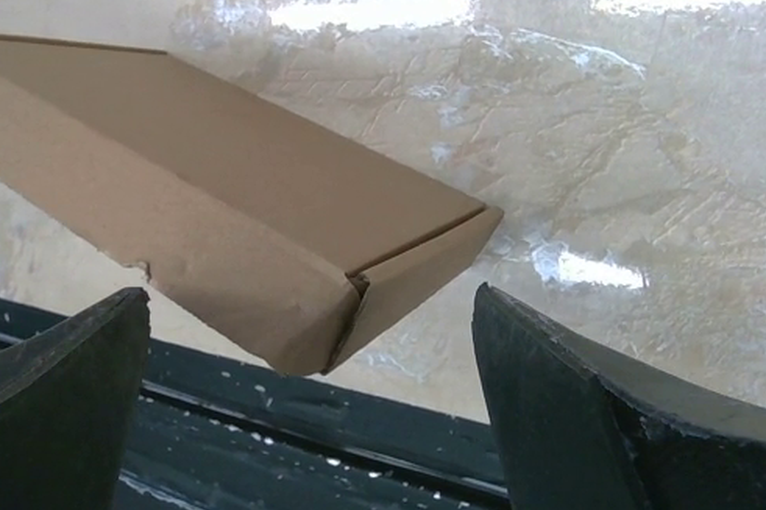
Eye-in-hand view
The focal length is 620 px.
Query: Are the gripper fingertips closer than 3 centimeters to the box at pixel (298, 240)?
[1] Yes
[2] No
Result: 1
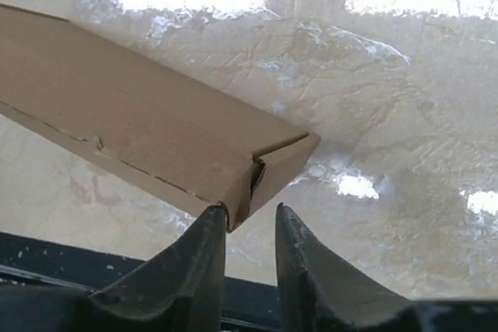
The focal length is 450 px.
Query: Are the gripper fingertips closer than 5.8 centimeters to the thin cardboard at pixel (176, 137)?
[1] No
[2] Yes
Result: 2
